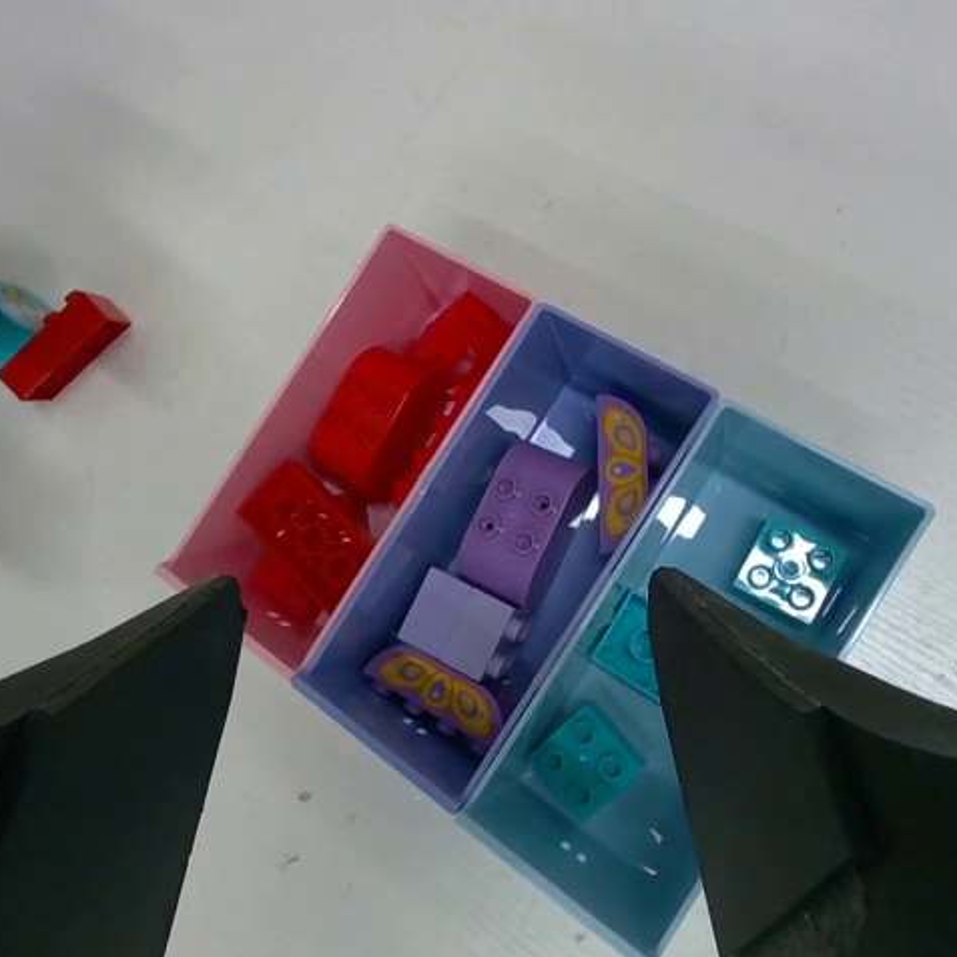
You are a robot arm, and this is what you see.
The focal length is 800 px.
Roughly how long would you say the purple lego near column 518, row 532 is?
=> about 5.9 cm
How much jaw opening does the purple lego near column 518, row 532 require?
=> about 3.8 cm
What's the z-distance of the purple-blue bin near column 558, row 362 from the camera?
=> about 32.9 cm
